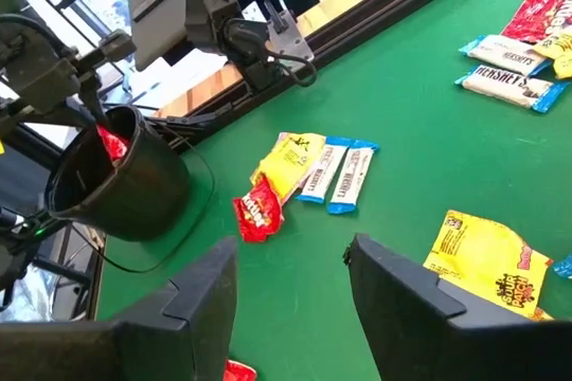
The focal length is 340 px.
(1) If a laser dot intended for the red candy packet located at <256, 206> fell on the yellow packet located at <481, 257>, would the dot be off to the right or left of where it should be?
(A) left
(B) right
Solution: (B) right
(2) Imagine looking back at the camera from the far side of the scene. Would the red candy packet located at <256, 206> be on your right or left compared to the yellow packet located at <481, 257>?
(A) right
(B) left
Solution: (A) right
